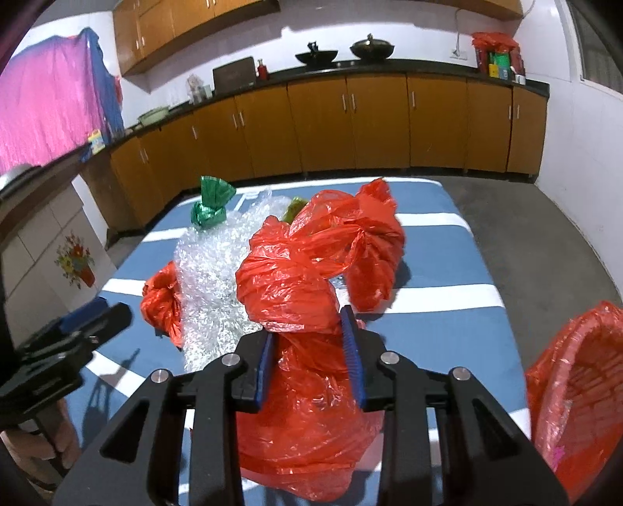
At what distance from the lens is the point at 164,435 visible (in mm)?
41

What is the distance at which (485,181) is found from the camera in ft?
4.43

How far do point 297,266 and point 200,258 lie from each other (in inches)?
5.85

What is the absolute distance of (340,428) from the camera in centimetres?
8.3

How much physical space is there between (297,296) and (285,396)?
0.04 meters

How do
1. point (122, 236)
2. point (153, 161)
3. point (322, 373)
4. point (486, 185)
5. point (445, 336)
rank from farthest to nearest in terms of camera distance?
point (122, 236), point (153, 161), point (486, 185), point (445, 336), point (322, 373)

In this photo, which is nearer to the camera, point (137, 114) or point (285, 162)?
point (285, 162)

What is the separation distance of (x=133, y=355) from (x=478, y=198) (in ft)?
5.43

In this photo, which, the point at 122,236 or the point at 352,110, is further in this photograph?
the point at 122,236

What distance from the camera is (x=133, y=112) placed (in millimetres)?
1717

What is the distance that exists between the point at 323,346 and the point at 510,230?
1359 millimetres

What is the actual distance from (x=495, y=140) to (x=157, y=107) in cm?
316.2

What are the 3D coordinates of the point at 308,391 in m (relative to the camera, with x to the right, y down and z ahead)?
(-0.001, 0.059, 0.090)

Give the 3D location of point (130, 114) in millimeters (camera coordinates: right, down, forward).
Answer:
(-1926, -1479, 1691)

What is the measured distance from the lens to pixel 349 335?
91mm

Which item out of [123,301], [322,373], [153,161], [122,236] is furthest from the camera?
[122,236]

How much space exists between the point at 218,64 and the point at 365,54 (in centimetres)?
134.0

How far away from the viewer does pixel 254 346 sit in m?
0.09

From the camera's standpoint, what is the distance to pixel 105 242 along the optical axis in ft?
5.27

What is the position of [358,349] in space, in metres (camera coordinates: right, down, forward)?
(0.017, 0.034, 0.080)

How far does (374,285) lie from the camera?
0.562 ft

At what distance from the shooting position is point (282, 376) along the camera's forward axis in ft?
0.30
